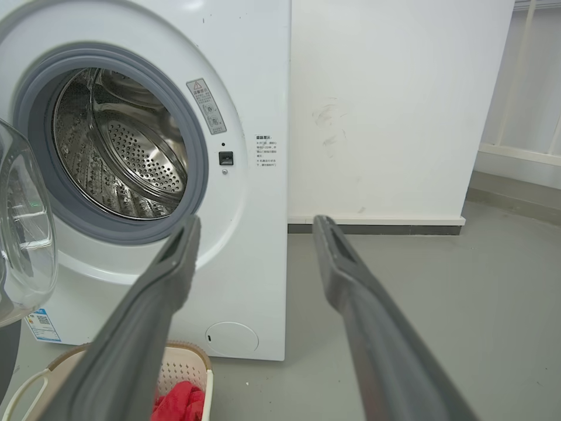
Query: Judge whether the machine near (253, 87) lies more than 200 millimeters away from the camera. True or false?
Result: true
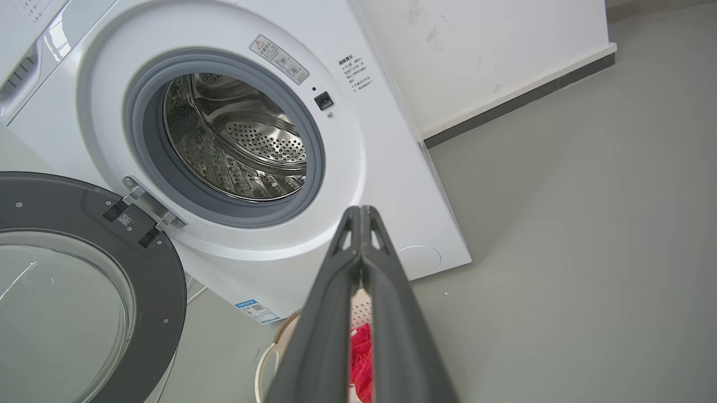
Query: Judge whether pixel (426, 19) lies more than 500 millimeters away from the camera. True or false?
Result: true
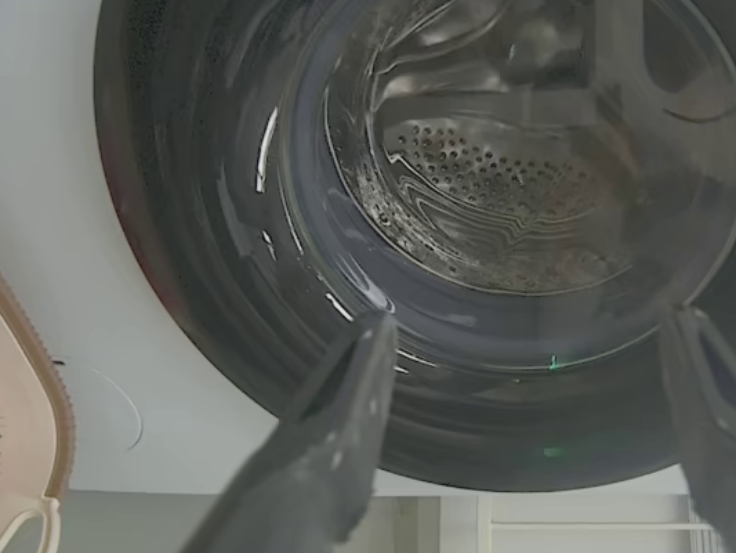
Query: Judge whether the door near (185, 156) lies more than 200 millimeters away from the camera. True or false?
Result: true
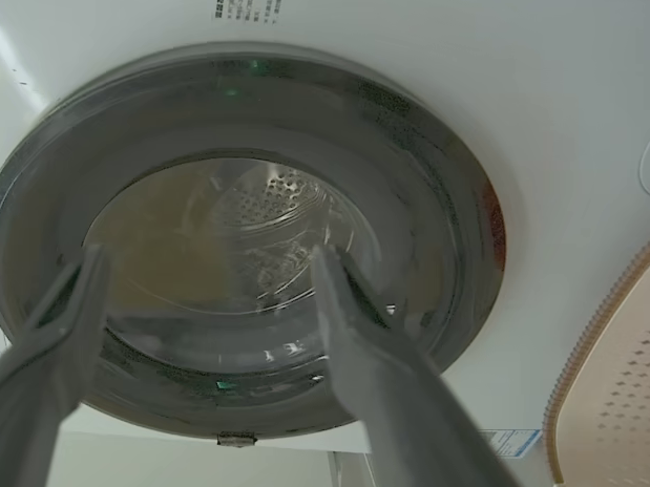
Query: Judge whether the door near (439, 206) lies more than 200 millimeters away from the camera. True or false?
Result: true
